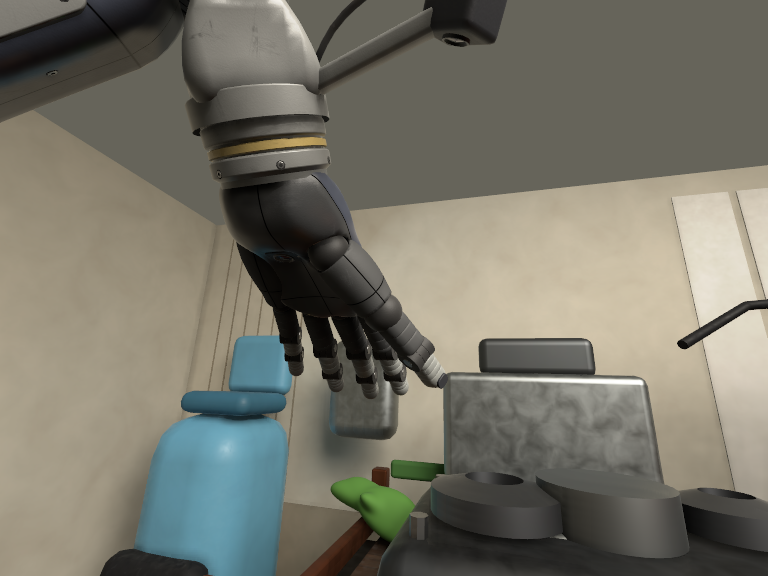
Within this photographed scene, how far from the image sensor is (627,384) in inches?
40.78

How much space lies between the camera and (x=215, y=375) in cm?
267.8

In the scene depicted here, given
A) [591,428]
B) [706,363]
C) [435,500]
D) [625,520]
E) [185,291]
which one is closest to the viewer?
[625,520]

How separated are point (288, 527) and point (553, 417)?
76.63 inches

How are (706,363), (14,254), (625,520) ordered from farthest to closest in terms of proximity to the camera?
1. (706,363)
2. (14,254)
3. (625,520)

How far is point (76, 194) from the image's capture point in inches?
80.05

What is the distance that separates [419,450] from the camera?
2.141 m

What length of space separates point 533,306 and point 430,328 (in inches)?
25.76

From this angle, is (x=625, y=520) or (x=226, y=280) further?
(x=226, y=280)

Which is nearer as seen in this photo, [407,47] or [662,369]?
[407,47]

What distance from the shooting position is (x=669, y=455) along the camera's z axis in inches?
71.34

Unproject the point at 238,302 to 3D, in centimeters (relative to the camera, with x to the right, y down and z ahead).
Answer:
(-115.6, 11.5, 281.0)

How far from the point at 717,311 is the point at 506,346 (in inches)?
62.22

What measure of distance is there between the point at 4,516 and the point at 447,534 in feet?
7.372

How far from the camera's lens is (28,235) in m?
1.809

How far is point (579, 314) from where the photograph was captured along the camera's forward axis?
6.931 feet

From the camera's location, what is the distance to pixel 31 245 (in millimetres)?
1819

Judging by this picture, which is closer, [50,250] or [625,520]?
[625,520]

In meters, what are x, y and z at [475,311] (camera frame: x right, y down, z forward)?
(0.591, 0.152, 2.284)

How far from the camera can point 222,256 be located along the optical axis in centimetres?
298.8

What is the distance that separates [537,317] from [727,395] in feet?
3.167

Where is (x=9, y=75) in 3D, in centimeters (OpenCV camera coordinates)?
(-13.3, -7.5, 12.5)

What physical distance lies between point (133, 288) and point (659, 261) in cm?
328.8
